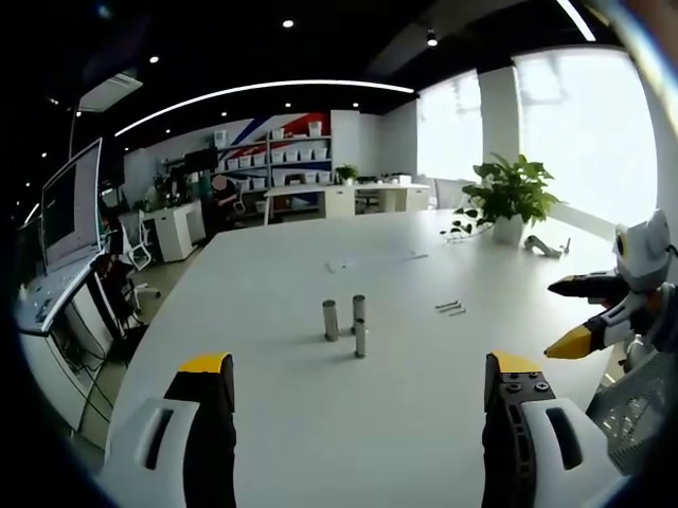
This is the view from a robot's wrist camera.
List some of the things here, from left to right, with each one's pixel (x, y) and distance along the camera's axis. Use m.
1. white desk: [178, 229]; 2.489 m
2. white storage bin: [245, 162]; 4.391 m
3. white storage bin: [257, 183]; 4.626 m
4. white storage bin: [277, 156]; 4.549 m
5. white storage bin: [315, 128]; 4.615 m
6. white desk: [317, 424]; 0.197 m
7. white storage bin: [320, 153]; 4.863 m
8. silver metal cylinder: [328, 307]; 0.310 m
9. white desk: [335, 200]; 2.943 m
10. green potted plant: [346, 174]; 3.254 m
11. silver metal cylinder: [358, 301]; 0.323 m
12. silver metal cylinder: [360, 329]; 0.305 m
13. green potted plant: [509, 196]; 0.660 m

